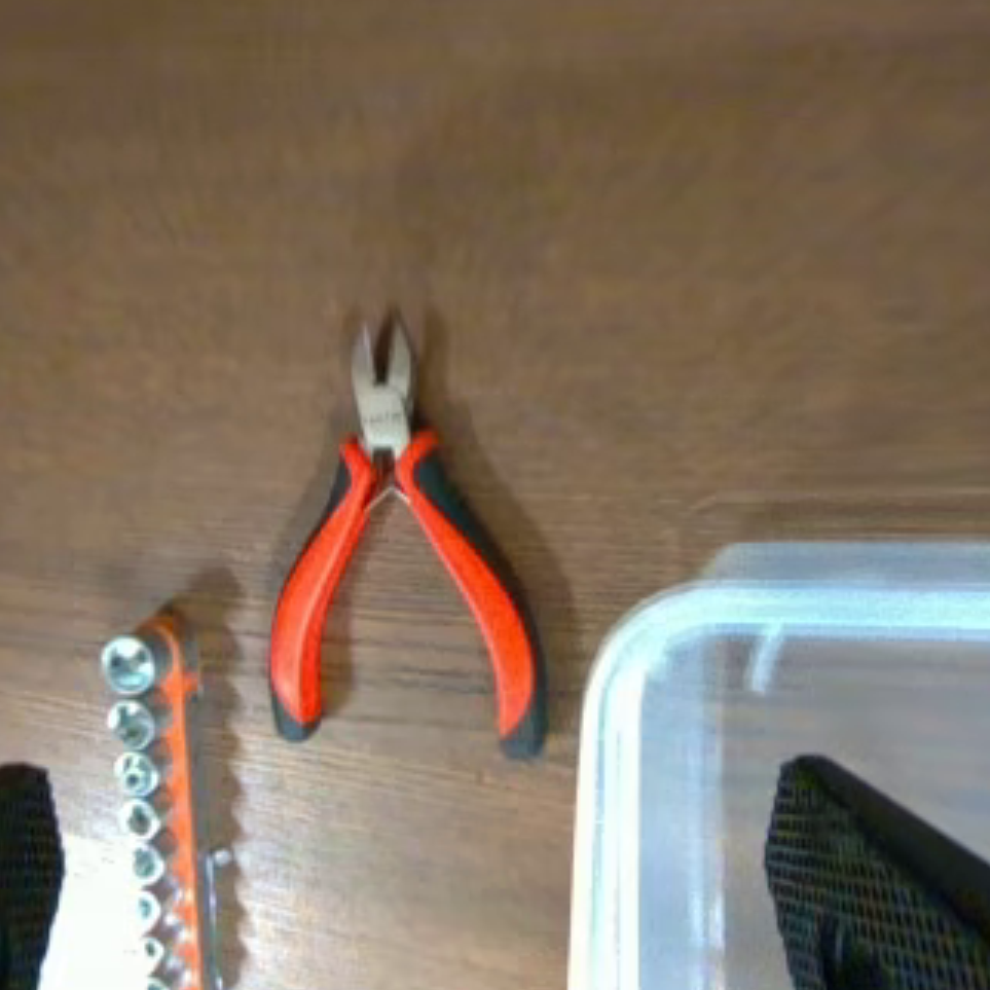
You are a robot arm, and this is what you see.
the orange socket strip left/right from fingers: Left: 65 mm
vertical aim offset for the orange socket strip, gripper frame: Down: 152 mm
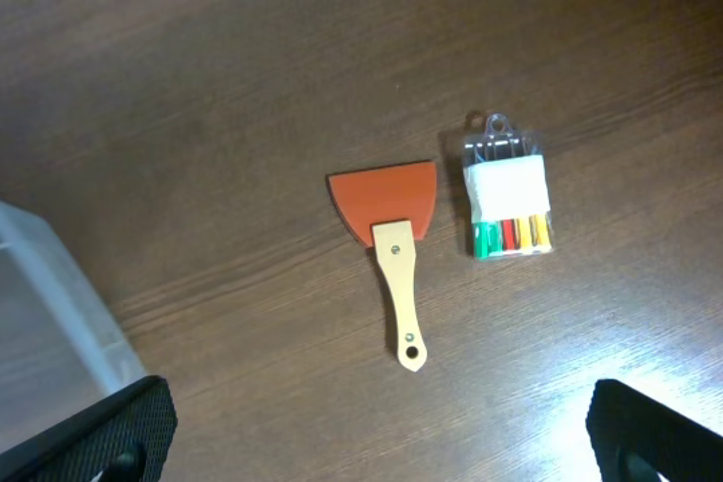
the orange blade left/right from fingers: Right: 6 mm
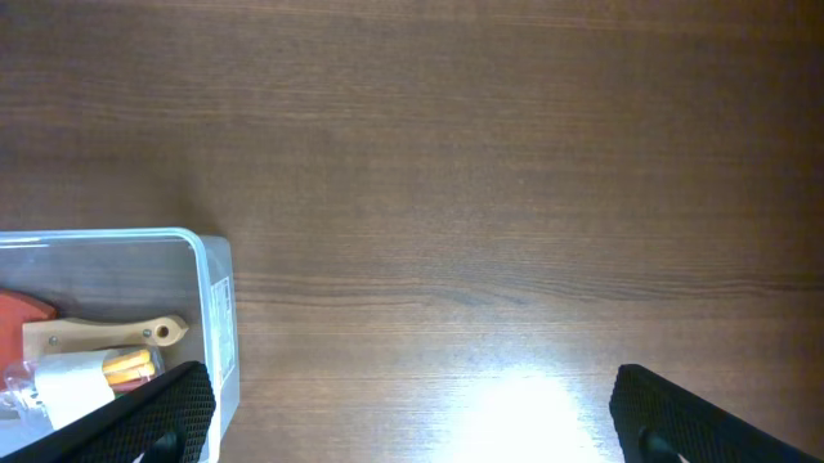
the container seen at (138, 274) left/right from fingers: Left: 248 mm
